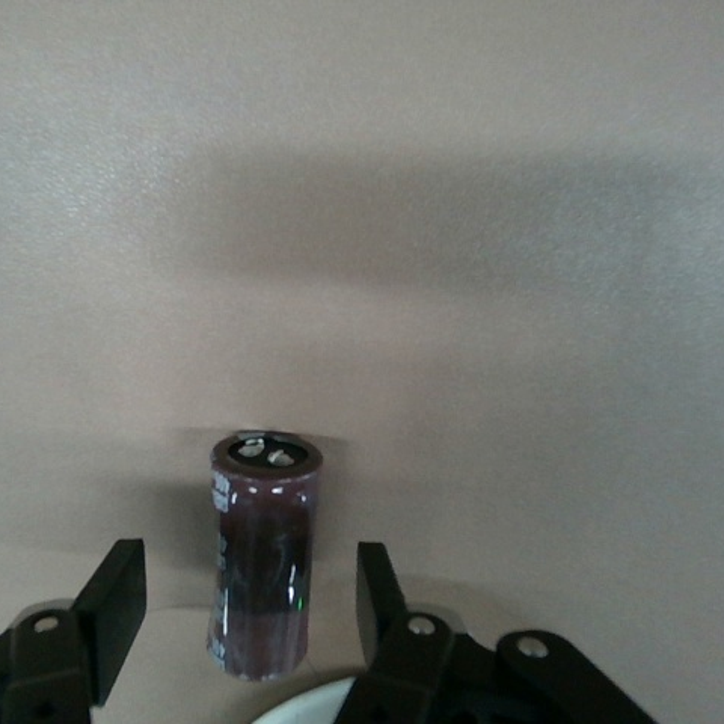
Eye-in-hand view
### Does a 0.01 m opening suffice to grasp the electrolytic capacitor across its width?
no

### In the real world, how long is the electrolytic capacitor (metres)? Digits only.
0.066

